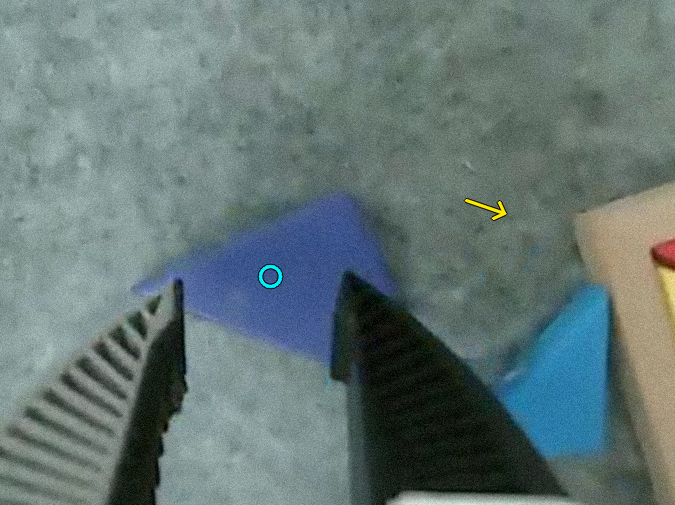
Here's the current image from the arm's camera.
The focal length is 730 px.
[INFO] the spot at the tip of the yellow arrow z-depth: 15.6 centimetres.
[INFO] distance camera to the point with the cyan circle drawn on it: 14.3 centimetres.
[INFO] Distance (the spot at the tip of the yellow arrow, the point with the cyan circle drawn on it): 5.1 centimetres.
